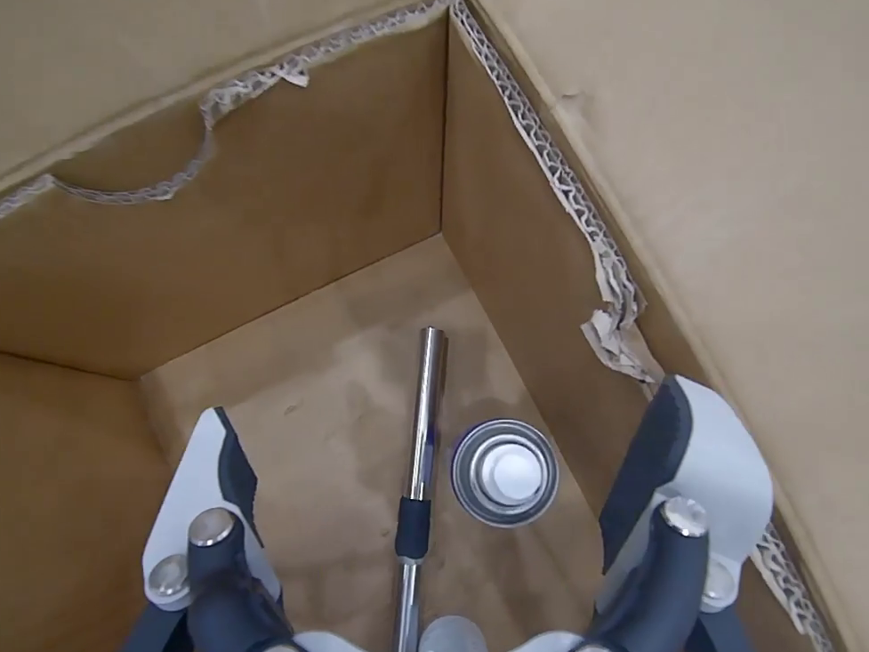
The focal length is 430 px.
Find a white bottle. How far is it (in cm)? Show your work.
Pixel: (452, 640)
Edge pixels: (419, 643), (484, 639)
Size in pixels = √((484 - 419)² + (643 - 639)²) = 65 px
Actual size ≈ 3.7 cm
Distance = focal length · actual size / size in pixels = 430 · 3.7 / 65 = 24.5 cm
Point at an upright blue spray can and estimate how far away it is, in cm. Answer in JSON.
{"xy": [506, 470], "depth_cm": 16.6}
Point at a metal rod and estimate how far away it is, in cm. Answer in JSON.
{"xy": [421, 430], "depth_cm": 24.9}
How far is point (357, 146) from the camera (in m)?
0.168
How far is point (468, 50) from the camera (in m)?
0.138
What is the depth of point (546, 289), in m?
0.176
